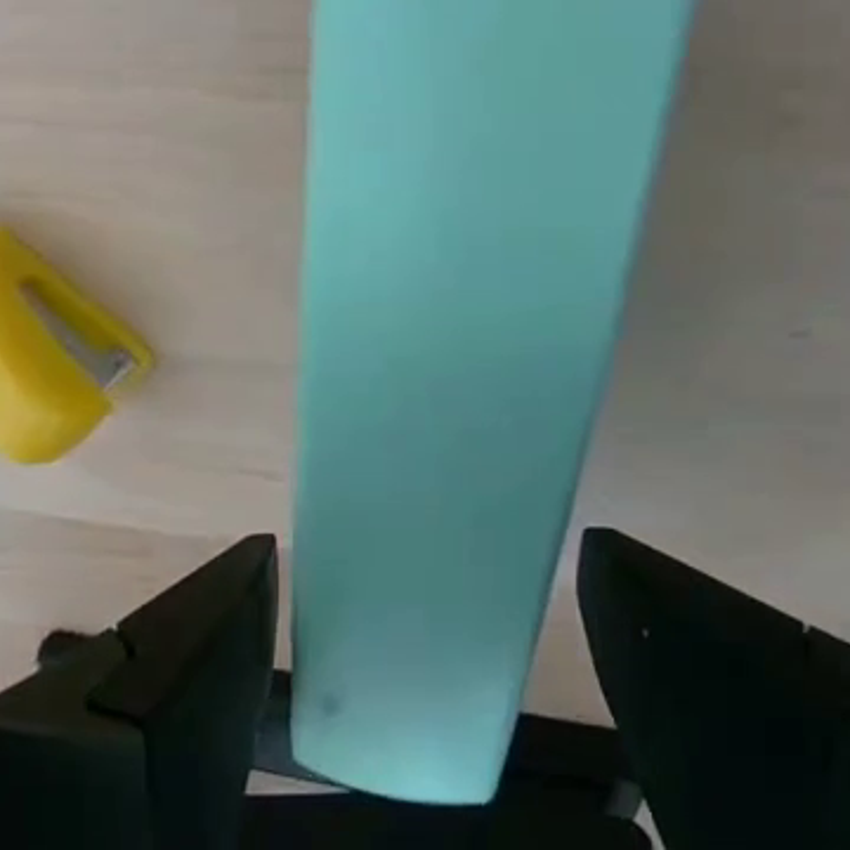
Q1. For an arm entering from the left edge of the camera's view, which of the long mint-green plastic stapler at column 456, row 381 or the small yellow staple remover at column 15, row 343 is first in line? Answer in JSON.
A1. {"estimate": "the small yellow staple remover"}

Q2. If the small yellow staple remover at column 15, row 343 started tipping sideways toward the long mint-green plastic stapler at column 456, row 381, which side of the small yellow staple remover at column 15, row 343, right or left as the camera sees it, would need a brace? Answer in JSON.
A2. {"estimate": "right"}

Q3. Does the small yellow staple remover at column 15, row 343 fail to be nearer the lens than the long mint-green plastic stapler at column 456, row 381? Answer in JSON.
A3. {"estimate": "yes"}

